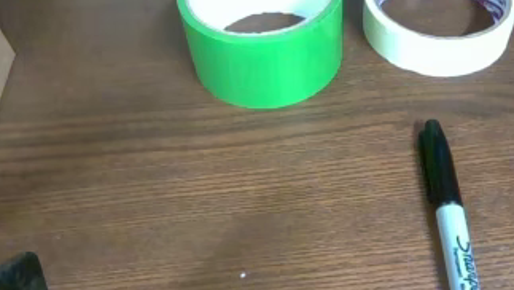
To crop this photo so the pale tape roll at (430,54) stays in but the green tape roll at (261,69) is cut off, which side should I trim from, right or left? Left
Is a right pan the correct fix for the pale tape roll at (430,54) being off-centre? Yes
